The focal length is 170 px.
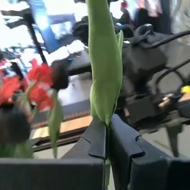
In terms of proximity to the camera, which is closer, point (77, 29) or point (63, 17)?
point (77, 29)

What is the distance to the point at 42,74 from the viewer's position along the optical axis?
213mm

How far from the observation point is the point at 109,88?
0.098 m

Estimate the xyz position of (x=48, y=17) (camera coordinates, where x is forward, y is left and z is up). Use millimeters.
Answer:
(1062, 290, 484)

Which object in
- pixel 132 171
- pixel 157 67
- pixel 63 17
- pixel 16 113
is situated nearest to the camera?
pixel 132 171

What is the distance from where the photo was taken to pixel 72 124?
75.1cm

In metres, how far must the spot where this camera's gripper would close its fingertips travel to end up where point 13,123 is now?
0.101

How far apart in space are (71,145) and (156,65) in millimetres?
454

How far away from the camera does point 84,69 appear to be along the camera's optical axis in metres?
1.095

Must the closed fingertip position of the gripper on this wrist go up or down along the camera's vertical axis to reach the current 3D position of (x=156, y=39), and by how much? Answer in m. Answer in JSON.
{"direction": "up", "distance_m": 0.119}

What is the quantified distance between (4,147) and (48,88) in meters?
0.113

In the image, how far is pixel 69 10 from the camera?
1.381m

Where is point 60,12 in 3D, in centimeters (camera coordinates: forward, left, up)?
(122.3, 25.0, 59.4)

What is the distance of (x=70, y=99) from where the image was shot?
3.353 meters

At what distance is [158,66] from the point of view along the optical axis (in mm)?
282

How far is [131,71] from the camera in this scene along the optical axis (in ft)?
1.005

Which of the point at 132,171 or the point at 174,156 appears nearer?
the point at 132,171

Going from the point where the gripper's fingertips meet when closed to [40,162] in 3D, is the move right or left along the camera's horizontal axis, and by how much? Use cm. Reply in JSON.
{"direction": "left", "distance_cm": 1.8}

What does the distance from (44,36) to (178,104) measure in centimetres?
89.5

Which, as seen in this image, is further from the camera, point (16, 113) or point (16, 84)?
point (16, 84)

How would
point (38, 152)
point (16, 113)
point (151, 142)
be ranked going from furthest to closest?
point (38, 152)
point (151, 142)
point (16, 113)

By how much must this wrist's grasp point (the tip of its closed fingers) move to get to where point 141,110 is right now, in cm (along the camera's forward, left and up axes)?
(17.9, -7.0, -0.6)

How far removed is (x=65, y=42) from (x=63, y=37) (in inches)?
1.87

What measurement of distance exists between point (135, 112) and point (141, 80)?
2.25 inches

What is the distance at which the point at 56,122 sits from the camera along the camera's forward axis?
260 millimetres

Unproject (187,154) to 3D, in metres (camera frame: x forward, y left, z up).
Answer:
(0.452, -0.242, -0.157)

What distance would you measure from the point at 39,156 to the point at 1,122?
20.04 inches
